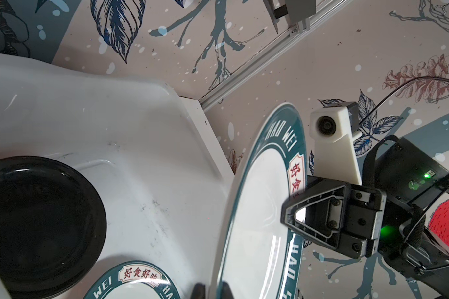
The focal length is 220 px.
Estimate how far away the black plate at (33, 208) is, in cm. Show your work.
Actual size ≈ 14.8 cm
Edge pixels: (5, 158), (75, 283)
Size in pixels = √((75 - 5)² + (283 - 158)²) = 143 px
Distance = focal length × actual size / size in pixels = 220 × 14.8 / 143 = 22.8 cm
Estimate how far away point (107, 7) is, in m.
0.357
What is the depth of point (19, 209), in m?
0.242
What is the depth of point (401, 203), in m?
0.265
